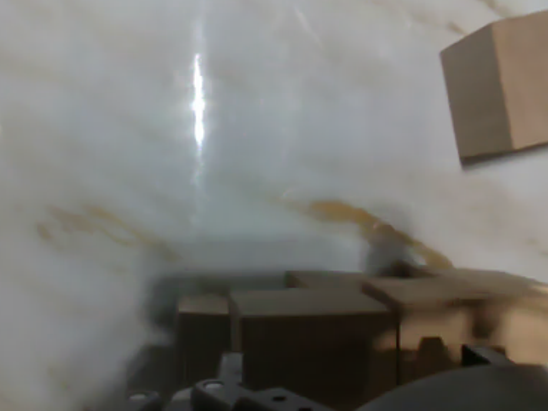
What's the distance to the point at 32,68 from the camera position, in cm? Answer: Approximately 32.9 centimeters
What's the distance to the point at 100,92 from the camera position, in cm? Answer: Approximately 33.4 centimeters
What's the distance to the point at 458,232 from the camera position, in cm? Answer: Approximately 36.3 centimeters
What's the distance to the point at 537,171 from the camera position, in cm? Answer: Approximately 36.8 centimeters
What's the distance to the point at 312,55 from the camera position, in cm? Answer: Approximately 34.9 centimeters
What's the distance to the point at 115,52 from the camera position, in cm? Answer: Approximately 33.5 centimeters
